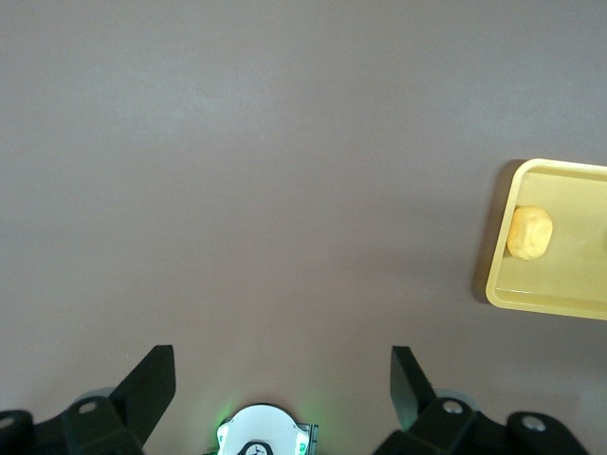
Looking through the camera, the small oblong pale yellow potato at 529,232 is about 600 mm away.
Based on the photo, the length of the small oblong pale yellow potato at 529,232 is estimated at 89 mm.
